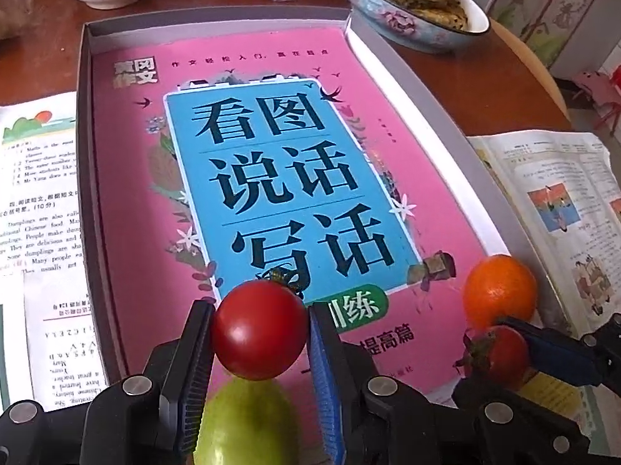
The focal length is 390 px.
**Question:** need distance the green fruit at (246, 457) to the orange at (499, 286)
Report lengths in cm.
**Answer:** I'd say 13.9cm.

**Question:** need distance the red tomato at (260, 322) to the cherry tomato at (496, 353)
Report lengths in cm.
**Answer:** I'd say 9.1cm.

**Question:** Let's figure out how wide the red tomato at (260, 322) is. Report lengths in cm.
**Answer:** Close to 3.0cm.

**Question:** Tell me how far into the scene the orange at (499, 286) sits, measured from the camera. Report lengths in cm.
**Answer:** Depth: 16.1cm.

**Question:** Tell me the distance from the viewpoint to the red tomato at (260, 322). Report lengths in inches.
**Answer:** The depth is 4.1in.

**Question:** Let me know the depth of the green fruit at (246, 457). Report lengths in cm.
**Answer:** I'd estimate 10.7cm.

